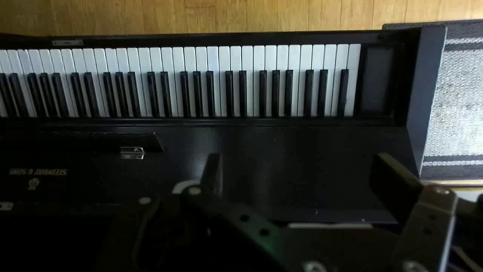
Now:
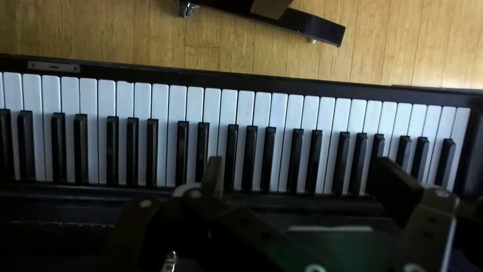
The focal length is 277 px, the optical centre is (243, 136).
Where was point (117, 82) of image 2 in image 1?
[105, 49]
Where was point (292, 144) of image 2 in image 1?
[226, 82]
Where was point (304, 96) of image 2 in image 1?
[230, 47]
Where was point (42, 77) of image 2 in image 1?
[61, 50]
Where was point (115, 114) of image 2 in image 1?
[108, 70]
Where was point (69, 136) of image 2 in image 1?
[83, 87]
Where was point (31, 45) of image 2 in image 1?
[65, 22]
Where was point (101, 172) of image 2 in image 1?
[106, 109]
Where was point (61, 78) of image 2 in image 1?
[71, 50]
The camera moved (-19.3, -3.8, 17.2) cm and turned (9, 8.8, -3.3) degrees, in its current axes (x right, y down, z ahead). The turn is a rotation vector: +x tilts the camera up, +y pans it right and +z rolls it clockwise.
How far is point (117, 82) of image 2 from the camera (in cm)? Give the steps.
Match in image 1: (105, 49)
Lens distortion: small
With the camera's turn undone = (105, 49) rotated by (-9, -8.8, 3.3) degrees = (59, 80)
Parallax in x = 59 - 117 = -58 px
Pixels from centre = 59 - 243 = -184 px
Depth = (focal length * move right - pixels from centre * move ahead) / parallax = (277 * (-19.3) - (-184) * 17.2) / (-58) = (-5346.1 - (-3164.8)) / (-58) = -2181.3 / (-58) = 37.6 cm
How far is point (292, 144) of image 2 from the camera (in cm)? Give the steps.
Match in image 1: (226, 82)
Lens distortion: small
With the camera's turn undone = (226, 82) rotated by (-9, -8.8, 3.3) degrees = (185, 123)
Parallax in x = 185 - 292 = -107 px
Pixels from centre = 185 - 243 = -58 px
Depth = (focal length * move right - pixels from centre * move ahead) / parallax = (277 * (-19.3) - (-58) * 17.2) / (-107) = (-5346.1 - (-997.6)) / (-107) = -4348.5 / (-107) = 40.6 cm
